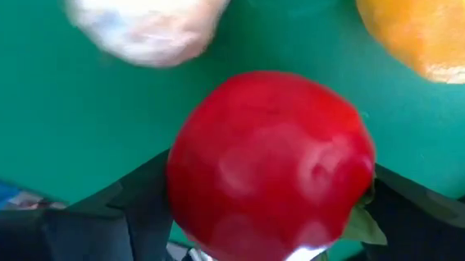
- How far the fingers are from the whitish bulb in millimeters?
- It measures 70 millimetres.
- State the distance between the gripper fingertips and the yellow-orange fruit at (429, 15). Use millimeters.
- The fingertips are 72 millimetres from the yellow-orange fruit at (429, 15).
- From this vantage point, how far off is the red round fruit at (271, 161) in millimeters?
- I'd estimate 71 millimetres.
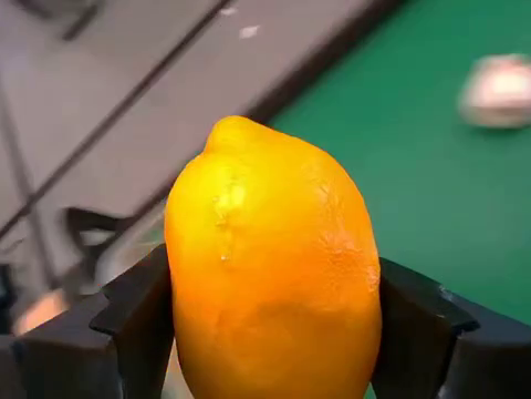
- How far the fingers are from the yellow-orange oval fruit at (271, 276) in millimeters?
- It measures 38 millimetres.
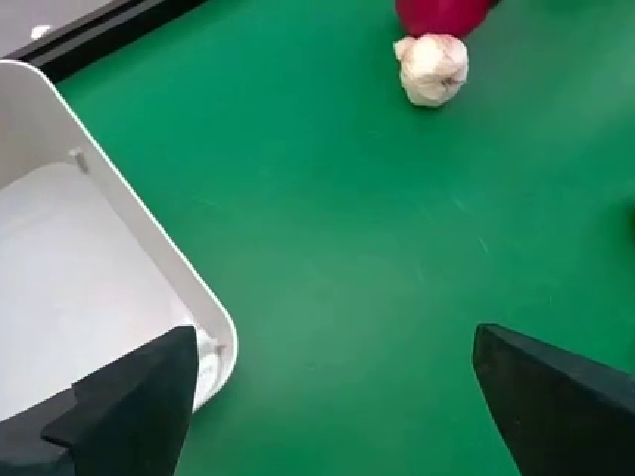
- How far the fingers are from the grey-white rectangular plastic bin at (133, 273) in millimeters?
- It measures 206 millimetres.
